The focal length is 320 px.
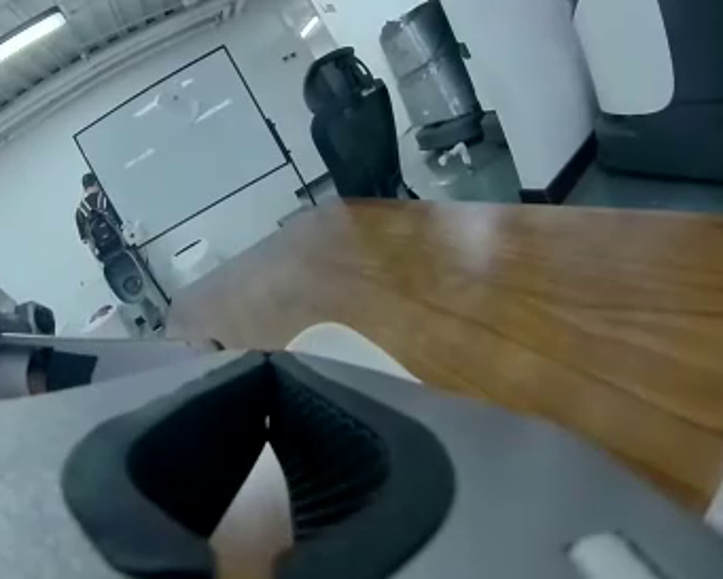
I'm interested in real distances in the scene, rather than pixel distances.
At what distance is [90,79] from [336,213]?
310.4 cm

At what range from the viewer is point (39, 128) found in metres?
1.766

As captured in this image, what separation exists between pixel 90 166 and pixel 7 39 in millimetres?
1054

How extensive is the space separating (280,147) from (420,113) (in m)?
1.167

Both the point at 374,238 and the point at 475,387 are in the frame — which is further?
the point at 374,238

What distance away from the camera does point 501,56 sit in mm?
850

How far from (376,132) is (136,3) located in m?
2.784

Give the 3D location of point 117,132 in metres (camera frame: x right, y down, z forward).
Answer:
(-1.443, -0.880, 1.374)

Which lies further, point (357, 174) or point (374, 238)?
point (357, 174)

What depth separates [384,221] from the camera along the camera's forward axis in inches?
25.23

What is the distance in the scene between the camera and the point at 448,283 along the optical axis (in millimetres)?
411

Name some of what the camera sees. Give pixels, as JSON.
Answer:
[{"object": "dish", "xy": [338, 344]}]

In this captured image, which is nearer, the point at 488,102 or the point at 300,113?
the point at 488,102

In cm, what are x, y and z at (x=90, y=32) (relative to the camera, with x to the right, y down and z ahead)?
(-234.0, -217.8, 151.9)

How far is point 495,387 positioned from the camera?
27.6cm

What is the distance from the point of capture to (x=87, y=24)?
1402 mm

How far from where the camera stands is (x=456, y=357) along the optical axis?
0.318 meters

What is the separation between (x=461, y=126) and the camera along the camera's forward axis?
194.0cm
